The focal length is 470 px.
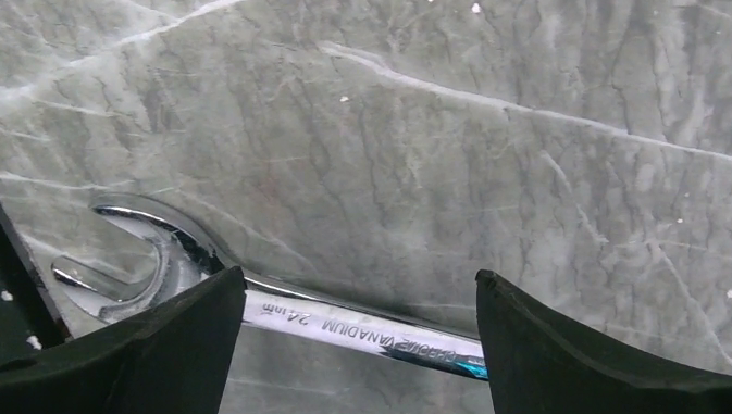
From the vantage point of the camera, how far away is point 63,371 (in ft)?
0.23

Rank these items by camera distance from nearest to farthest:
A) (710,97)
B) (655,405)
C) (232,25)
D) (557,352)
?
(655,405) → (557,352) → (232,25) → (710,97)

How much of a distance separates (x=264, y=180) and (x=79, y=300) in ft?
0.26

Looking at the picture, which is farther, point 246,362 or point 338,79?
point 246,362

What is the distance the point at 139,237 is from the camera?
5.99 inches

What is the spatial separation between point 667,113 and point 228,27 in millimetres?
136

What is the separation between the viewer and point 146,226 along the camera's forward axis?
15.1cm

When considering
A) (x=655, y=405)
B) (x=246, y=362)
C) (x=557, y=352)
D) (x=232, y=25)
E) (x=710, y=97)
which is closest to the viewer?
(x=655, y=405)

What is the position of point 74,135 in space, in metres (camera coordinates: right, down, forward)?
(-0.084, -0.021, 0.136)

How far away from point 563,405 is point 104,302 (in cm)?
14.9

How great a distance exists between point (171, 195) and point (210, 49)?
0.152ft

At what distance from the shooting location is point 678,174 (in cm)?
16.0

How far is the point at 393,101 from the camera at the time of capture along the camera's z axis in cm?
14.0

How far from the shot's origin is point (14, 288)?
15.6cm

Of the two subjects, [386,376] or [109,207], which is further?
[386,376]

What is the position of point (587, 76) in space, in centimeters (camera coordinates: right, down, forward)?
(6.7, -3.9, 14.2)

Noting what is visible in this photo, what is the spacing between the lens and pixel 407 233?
0.526 feet

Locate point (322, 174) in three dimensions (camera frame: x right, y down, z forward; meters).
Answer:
(-0.014, -0.010, 0.148)

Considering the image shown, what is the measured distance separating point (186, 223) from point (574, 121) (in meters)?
0.13

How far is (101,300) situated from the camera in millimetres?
161

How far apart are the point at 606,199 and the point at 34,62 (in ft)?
0.59

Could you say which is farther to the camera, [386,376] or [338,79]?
[386,376]

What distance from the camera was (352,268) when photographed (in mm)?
165
